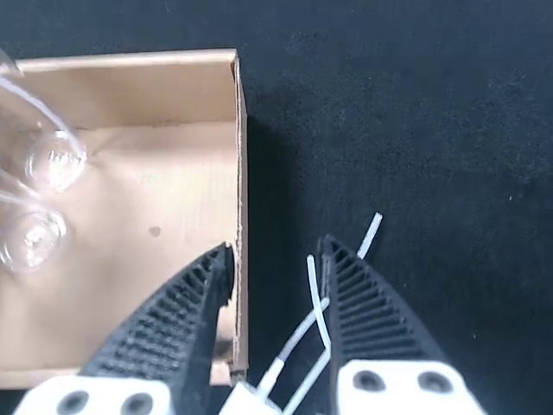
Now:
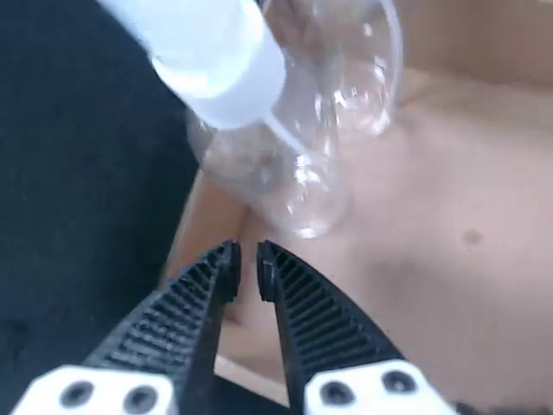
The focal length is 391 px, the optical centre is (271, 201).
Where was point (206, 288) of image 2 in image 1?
on the gripper
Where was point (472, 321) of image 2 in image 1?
hidden
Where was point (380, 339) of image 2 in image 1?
on the gripper
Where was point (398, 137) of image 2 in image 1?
[96, 176]
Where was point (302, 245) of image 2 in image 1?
[29, 279]
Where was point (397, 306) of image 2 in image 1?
[108, 300]
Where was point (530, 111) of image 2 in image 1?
[180, 137]
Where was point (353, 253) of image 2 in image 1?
[71, 272]
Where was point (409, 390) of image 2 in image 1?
on the gripper
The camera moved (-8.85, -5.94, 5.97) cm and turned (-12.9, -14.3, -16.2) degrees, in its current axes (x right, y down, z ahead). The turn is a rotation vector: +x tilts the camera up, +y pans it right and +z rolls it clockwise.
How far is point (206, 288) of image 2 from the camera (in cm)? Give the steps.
Match in image 1: it moves with the camera, so can't triangulate
Depth ≈ 10.9 cm
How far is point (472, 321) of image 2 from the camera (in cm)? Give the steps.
Match in image 1: hidden, so can't triangulate
Depth ≈ 15.8 cm
